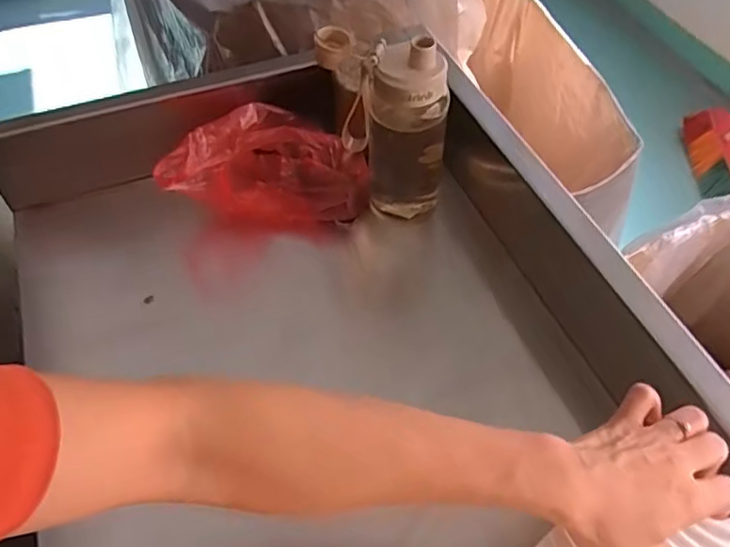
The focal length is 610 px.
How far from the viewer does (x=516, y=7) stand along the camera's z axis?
4.602 feet

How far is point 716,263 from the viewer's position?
2.942ft

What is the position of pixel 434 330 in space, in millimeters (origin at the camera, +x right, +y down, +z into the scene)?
(76, 62, 671)

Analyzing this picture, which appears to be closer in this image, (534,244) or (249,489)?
(249,489)

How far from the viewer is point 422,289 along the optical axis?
2.217ft

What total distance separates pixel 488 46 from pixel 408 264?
3.283ft

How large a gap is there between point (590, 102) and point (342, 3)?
2.111ft

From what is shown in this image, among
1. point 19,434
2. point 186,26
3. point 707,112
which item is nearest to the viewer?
point 19,434

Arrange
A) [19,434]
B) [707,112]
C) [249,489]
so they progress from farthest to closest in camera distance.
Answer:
[707,112]
[249,489]
[19,434]

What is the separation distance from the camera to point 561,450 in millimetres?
355

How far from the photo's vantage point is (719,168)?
1.832 metres

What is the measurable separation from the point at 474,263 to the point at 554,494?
347mm

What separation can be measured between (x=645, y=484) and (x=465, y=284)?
0.329 m

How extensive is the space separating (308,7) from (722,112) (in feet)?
5.900

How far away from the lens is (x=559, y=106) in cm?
131.3

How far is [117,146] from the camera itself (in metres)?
0.696

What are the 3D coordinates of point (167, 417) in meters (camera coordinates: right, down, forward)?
(-0.098, 0.072, 0.303)

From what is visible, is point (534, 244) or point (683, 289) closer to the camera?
point (534, 244)

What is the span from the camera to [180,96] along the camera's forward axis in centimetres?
68.7

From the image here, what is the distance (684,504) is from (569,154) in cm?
104.3

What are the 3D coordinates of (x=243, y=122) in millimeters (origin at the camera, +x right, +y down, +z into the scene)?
(-128, -158, 640)

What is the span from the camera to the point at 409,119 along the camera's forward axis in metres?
0.594

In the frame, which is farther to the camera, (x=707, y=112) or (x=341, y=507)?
(x=707, y=112)
